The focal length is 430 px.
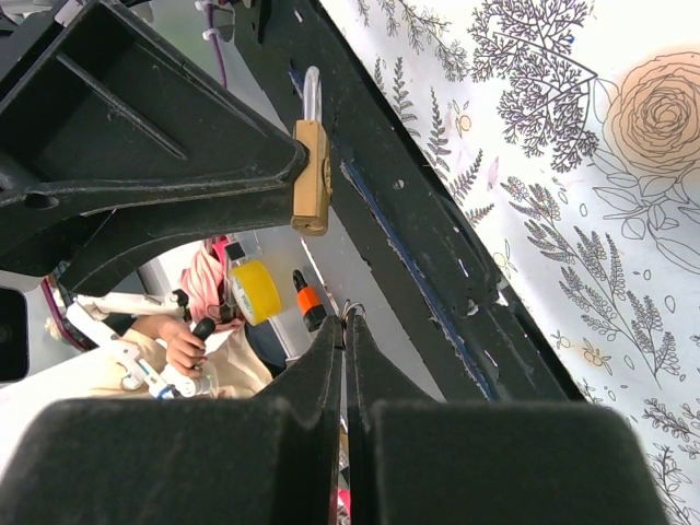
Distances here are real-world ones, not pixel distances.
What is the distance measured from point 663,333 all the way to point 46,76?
0.235 metres

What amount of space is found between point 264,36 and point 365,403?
37.4cm

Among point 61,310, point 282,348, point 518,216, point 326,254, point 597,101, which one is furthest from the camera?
point 61,310

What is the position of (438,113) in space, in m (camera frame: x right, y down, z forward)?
(0.046, -0.081, 0.226)

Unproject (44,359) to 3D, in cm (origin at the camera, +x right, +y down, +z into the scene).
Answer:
(-147.5, 44.3, 204.6)

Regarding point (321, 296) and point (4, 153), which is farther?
point (321, 296)

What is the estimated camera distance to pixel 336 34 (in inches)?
11.11

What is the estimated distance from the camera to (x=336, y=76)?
298 millimetres

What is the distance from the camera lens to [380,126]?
0.920ft

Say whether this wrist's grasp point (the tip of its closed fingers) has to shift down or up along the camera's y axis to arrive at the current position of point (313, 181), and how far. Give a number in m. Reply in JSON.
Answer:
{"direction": "up", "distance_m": 0.046}

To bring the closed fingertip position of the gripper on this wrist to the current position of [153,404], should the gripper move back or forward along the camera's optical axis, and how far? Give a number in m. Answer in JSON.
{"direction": "back", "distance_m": 0.115}

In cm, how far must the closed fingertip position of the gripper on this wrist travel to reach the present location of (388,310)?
21.4

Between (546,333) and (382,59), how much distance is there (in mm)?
176

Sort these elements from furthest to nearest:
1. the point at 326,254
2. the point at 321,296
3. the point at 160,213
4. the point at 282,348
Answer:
the point at 282,348
the point at 321,296
the point at 326,254
the point at 160,213

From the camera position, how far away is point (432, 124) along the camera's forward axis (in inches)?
9.14

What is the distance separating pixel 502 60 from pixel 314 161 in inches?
4.17

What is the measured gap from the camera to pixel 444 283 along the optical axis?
286 mm

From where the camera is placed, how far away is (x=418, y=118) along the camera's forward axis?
0.789 ft

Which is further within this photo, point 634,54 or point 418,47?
point 418,47

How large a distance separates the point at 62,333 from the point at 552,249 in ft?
7.515

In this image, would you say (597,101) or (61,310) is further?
(61,310)

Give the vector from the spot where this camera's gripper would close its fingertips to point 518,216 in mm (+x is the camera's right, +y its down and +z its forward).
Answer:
(83, -44, 58)

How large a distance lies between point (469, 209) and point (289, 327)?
48.7 cm

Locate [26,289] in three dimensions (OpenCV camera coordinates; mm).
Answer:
(-146, 10, 192)

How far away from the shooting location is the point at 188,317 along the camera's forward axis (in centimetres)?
97.1

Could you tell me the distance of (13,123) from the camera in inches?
5.08

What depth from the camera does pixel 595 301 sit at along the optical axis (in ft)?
0.620
